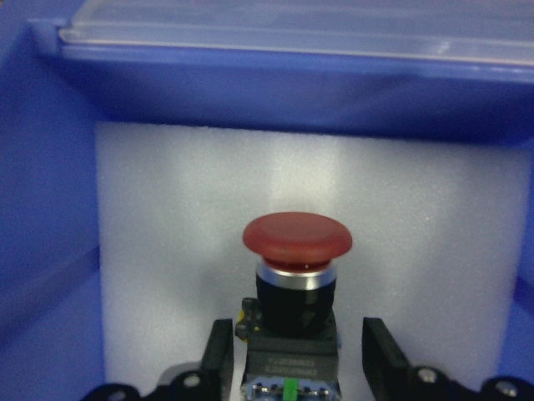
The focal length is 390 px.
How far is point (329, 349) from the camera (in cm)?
13.6
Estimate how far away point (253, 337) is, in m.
0.139
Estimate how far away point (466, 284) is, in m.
0.161
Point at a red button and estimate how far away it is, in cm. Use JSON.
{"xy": [292, 240], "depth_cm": 13.0}
